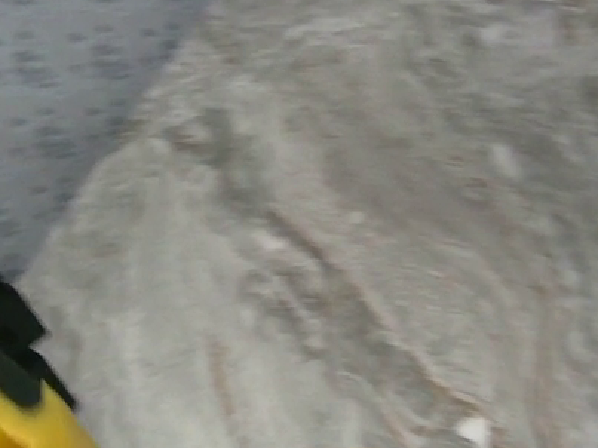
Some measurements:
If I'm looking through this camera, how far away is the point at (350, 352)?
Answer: 39 centimetres
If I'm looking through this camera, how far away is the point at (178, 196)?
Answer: 57 centimetres
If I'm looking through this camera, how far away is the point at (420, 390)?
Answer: 35 centimetres
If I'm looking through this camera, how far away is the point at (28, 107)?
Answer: 67 centimetres
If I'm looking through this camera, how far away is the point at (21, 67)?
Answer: 65 centimetres
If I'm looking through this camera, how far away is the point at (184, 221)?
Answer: 55 centimetres
